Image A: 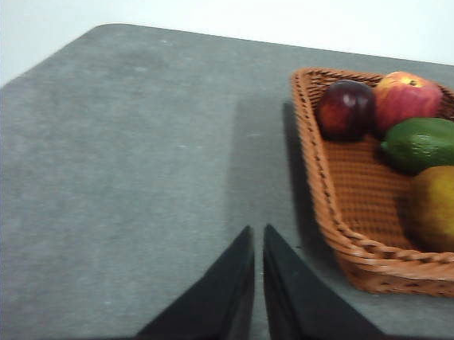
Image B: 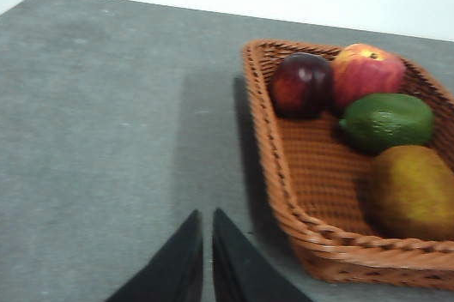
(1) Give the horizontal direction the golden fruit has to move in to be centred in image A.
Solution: Left
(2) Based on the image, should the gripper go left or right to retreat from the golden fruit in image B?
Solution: Left
